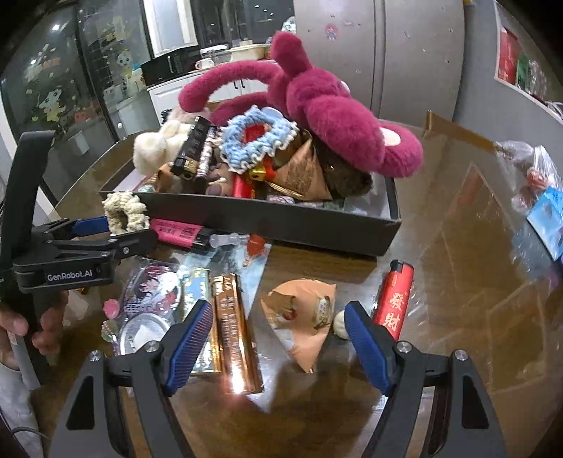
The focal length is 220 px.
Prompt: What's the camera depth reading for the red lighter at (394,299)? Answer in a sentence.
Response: The red lighter at (394,299) lies at roughly 123 mm from the camera.

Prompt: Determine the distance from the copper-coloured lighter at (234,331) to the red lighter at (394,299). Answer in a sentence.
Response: The Euclidean distance from the copper-coloured lighter at (234,331) to the red lighter at (394,299) measures 104 mm.

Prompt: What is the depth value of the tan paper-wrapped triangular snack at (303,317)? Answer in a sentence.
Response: From the lens, the tan paper-wrapped triangular snack at (303,317) is about 101 mm away.

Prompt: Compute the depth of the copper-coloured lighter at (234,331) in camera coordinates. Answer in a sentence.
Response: As far as I can tell, the copper-coloured lighter at (234,331) is 121 mm from the camera.

